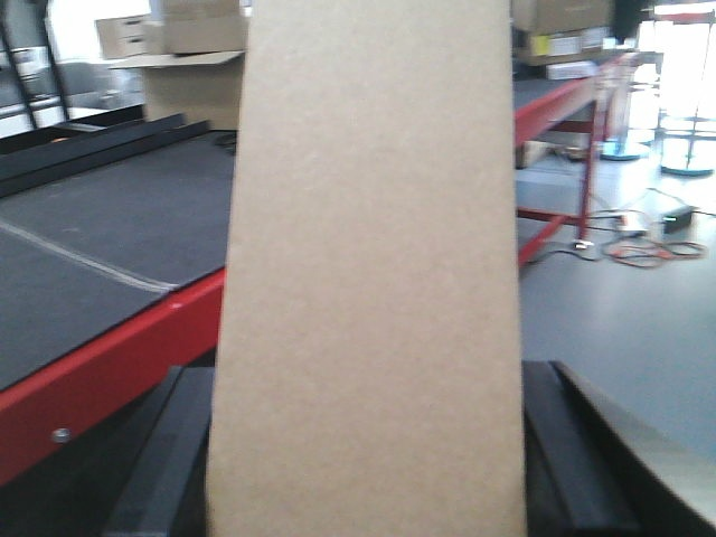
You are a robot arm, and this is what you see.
Locate the pale grey floor with one point. Answer: <625, 323>
How much is the distance from the spot at <411, 361> to the spot at <188, 378>? Measure in centimeters. Just the number. Answer: 4.3
Kindly provide the distance between the spot at <627, 358> and the spot at <319, 301>. Measure in centimeters. Just the number. Answer: 206.0
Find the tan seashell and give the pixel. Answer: Not in view.
